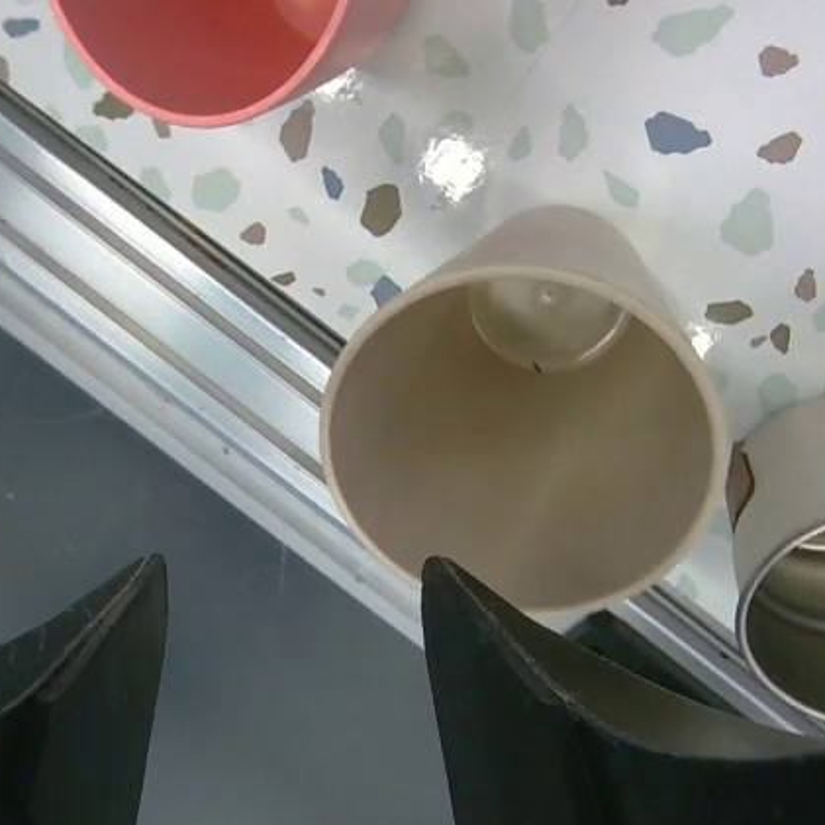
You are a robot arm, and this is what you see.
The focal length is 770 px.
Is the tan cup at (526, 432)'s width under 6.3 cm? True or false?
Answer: false
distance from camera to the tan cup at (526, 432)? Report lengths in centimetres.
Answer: 24.8 cm from the camera.
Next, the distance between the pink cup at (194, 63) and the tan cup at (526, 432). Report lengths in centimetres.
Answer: Roughly 14.4 cm in a straight line.
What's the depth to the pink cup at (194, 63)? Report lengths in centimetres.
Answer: Its depth is about 19.4 cm.
